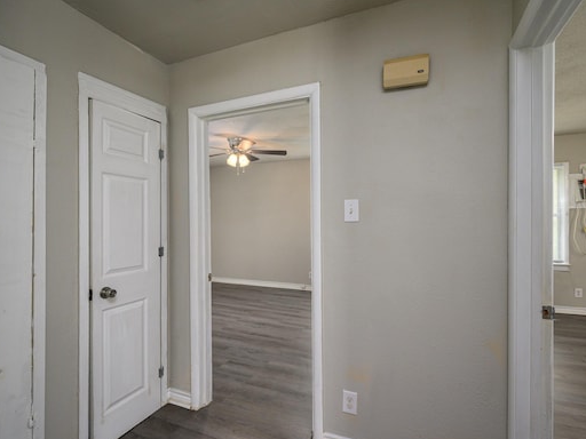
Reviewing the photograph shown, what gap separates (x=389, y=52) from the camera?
170cm

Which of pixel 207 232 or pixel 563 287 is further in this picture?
pixel 563 287

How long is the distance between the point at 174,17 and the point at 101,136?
2.65 ft

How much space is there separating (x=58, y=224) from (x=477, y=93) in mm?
2244

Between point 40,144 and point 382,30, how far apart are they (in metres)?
1.88

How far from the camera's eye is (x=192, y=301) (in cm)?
222

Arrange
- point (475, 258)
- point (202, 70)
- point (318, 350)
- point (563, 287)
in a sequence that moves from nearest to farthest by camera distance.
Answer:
point (475, 258) → point (318, 350) → point (202, 70) → point (563, 287)

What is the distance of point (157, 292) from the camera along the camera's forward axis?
222cm

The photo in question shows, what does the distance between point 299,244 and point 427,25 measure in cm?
487

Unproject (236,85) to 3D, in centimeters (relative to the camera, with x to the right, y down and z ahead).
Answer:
(-38, -90, 212)

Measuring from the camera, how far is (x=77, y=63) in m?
1.78

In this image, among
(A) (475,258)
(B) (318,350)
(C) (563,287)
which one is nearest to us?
(A) (475,258)

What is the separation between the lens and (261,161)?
6.44 meters

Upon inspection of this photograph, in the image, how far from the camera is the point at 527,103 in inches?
53.7

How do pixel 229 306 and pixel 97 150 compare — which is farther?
pixel 229 306

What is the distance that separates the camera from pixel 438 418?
1.58 m

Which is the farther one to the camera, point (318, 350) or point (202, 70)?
point (202, 70)

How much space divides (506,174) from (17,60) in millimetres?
2374

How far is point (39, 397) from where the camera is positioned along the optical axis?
1557 millimetres

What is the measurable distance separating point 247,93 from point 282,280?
4758mm

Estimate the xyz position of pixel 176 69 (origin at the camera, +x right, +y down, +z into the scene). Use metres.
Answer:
(-0.86, -1.11, 2.35)

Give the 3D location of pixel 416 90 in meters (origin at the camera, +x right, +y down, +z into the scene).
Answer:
(0.65, -0.68, 1.65)

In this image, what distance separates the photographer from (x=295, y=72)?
1.93 m
